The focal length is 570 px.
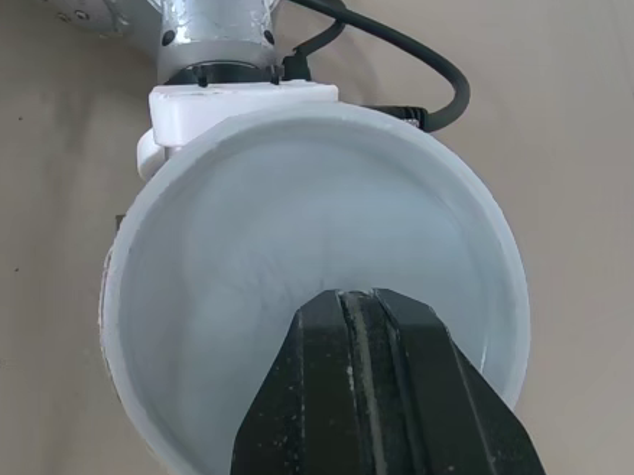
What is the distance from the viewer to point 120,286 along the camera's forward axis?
0.296 feet

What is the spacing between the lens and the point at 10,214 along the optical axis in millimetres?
214

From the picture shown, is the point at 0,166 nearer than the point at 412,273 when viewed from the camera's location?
No

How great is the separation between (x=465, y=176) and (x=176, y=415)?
0.065 metres

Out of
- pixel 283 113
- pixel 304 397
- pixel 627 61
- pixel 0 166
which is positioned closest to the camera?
pixel 304 397

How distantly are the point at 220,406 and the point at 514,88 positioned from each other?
0.235 m

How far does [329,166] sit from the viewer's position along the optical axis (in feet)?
0.342

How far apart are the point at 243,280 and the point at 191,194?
0.060 ft

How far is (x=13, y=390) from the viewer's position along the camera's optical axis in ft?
0.635

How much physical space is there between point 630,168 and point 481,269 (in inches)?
8.33

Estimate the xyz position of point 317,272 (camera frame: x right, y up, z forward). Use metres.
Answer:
(0.000, -0.007, 0.105)

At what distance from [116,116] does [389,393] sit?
8.06 inches

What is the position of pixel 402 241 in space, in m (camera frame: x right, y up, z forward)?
(0.016, -0.001, 0.106)

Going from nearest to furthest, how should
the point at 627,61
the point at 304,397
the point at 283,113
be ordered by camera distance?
the point at 304,397 → the point at 283,113 → the point at 627,61

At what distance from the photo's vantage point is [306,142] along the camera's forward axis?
3.98 inches

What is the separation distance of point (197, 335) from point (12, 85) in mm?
187

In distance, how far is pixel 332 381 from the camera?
6.6 centimetres

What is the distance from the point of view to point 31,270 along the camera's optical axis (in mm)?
208

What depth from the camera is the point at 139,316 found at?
94 mm

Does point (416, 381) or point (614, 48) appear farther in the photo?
point (614, 48)

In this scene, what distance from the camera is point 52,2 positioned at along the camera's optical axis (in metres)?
0.225

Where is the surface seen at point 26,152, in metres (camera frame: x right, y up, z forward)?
(-0.116, 0.034, 0.224)

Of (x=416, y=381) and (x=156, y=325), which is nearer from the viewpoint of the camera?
(x=416, y=381)
